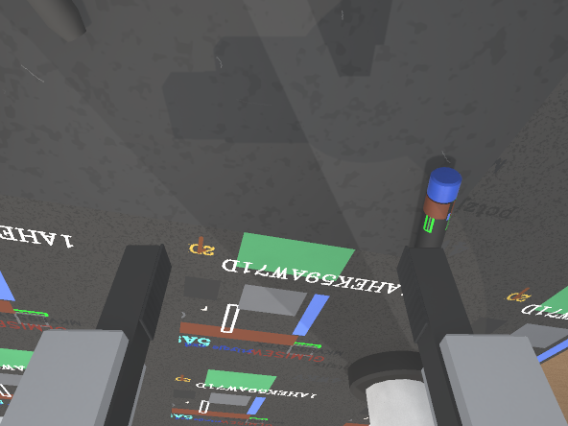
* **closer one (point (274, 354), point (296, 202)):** point (296, 202)
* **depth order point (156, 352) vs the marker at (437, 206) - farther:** point (156, 352)
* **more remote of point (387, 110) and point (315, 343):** point (315, 343)
